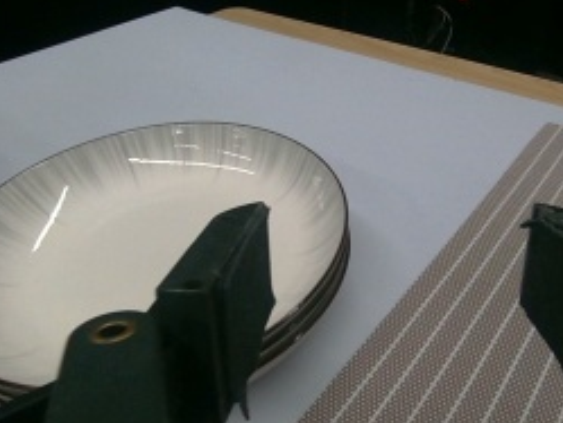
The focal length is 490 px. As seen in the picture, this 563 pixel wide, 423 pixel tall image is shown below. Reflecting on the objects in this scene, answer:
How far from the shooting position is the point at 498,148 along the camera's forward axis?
34.2 cm

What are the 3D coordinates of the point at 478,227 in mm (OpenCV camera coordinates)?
(116, 9, 277)

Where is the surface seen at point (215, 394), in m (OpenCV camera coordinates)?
(-0.010, 0.029, 0.078)

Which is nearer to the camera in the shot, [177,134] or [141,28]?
[177,134]

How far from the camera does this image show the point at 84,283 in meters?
0.266

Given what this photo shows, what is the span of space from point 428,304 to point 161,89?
329 mm

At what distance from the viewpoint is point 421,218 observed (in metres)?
0.290

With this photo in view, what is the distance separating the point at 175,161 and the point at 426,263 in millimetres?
162

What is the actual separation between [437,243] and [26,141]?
0.318 metres

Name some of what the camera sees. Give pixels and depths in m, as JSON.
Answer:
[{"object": "plates", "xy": [105, 238], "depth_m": 0.291}, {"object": "placemat", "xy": [514, 331], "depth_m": 0.217}]

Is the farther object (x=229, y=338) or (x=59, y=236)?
(x=59, y=236)

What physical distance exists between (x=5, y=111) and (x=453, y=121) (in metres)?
0.369

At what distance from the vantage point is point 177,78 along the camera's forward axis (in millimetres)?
485

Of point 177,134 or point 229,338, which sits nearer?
point 229,338

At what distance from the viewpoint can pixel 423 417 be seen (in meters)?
0.192

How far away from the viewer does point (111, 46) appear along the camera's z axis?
0.562 meters

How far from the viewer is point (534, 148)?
336mm

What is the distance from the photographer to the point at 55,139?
0.408m
